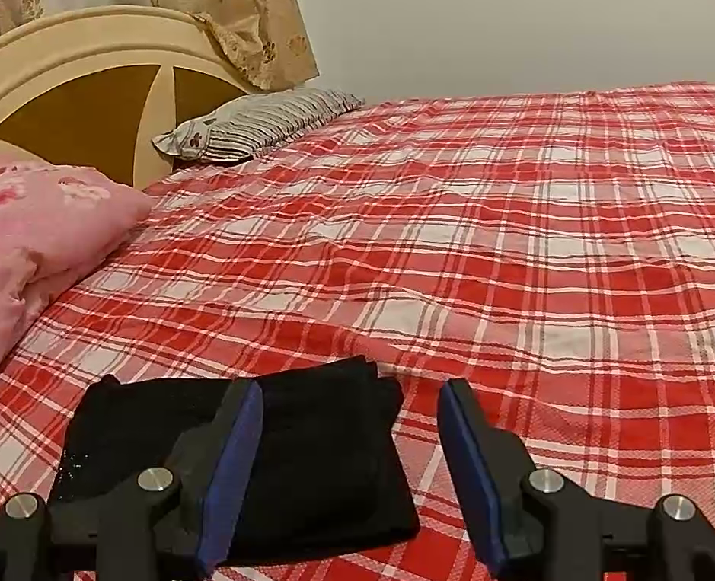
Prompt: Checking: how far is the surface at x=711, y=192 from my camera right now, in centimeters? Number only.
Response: 52.7

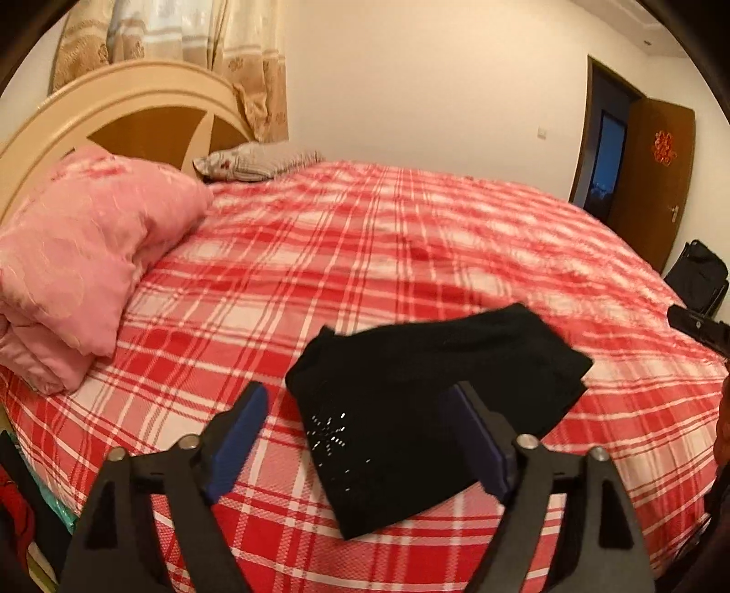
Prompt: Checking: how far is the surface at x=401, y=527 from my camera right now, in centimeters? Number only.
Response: 15.9

